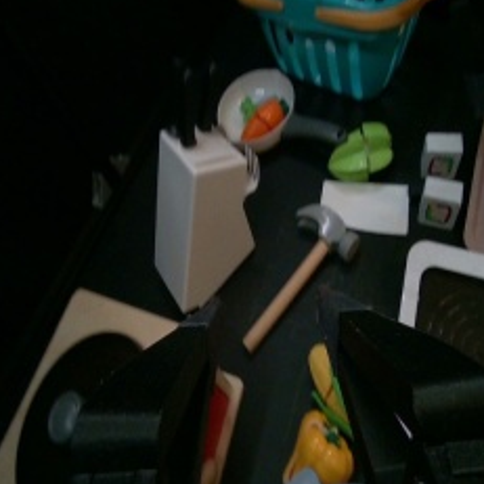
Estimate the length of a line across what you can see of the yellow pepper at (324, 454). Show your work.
Physical size: about 4.7 cm
Edges: (296, 444), (353, 465)
Apparent size = sqrt((353 - 296)^2 + (465 - 444)^2) = 61 px
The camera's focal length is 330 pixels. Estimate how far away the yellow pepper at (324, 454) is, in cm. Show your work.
Depth = focal length * physical size / apparent size = 330 * 4.7 / 61 = 25.4 cm
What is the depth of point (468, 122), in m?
0.391
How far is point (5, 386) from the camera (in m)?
0.402
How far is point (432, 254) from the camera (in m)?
0.310
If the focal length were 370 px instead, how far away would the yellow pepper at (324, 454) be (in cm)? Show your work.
Depth = focal length * physical size / apparent size = 370 * 4.7 / 61 = 28.5 cm
